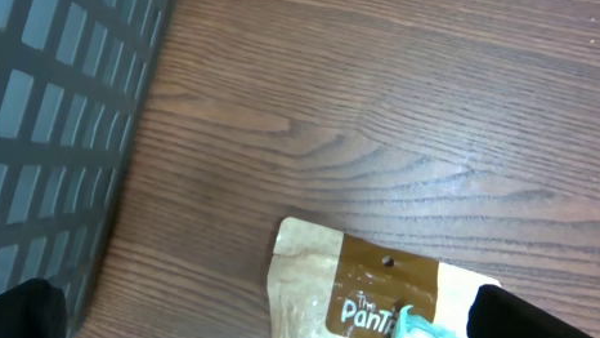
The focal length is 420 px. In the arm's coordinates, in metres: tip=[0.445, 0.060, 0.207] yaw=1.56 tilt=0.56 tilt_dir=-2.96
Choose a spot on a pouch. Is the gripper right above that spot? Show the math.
Pouch: at (363, 299)
Going straight down, the gripper lands at: (292, 233)
Gap right in the picture ≈ 0.045 m
Gap up in the picture ≈ -0.041 m
Picture right, in the arm's axes = (cos(yaw), sin(yaw)) = (cos(1.56), sin(1.56)) = (0.011, 1.000)
Picture up, in the arm's axes = (-sin(yaw), cos(yaw)) = (-1.000, 0.011)
Move = gap right · picture right + gap up · picture up = 0.045 · (0.011, 1.000) + (-0.041) · (-1.000, 0.011) = (0.041, 0.045) m
Goal = tip + move = (0.445, 0.060) + (0.041, 0.045) = (0.486, 0.105) m
Distance to move = √(0.041² + 0.045²) = 0.061 m
Lined up (within 0.02 m)? 0.061 ≥ 0.02, so no
